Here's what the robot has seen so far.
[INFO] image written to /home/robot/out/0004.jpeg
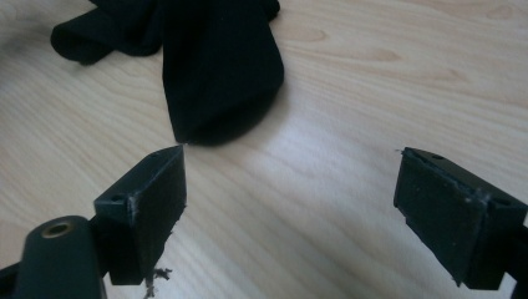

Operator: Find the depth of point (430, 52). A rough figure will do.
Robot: 0.16 meters
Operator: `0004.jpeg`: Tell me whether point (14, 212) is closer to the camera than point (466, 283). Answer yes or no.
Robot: no
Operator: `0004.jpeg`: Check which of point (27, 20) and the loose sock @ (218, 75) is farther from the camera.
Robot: point (27, 20)
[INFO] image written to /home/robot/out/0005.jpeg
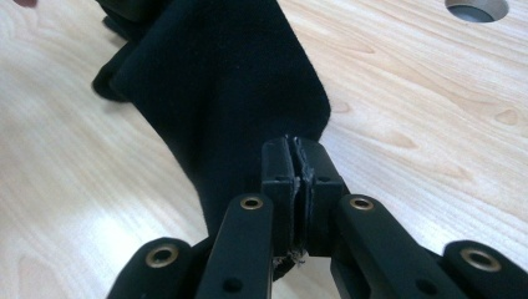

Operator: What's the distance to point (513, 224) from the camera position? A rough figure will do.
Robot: 0.15 meters
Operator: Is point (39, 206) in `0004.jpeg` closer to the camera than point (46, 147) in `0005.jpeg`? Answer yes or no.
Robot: yes
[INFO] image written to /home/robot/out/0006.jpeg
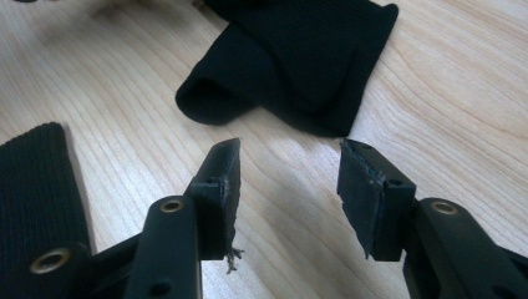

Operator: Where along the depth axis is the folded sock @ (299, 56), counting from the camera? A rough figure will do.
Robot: 0.13 meters
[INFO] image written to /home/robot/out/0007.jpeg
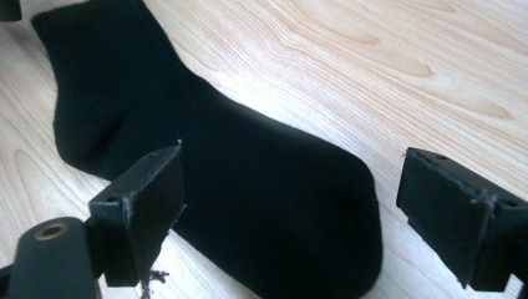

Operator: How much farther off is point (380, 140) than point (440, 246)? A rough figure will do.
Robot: 0.08 meters
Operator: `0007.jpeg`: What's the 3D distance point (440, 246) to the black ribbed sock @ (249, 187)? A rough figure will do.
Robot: 0.09 meters
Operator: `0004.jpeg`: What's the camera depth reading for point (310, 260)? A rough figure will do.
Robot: 0.12 meters
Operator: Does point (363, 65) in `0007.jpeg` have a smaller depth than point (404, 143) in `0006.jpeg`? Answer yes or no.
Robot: no
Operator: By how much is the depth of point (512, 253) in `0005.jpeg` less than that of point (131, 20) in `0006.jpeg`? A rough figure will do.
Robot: 0.04 meters
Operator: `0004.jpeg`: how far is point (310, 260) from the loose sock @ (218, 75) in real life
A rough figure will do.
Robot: 0.12 meters
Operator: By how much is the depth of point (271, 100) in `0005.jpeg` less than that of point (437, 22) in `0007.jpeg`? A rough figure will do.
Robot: 0.06 meters
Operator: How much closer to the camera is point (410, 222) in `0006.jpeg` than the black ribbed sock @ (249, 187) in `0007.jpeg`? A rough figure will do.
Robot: 0.07 meters
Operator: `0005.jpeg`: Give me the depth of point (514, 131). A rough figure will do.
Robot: 0.18 meters
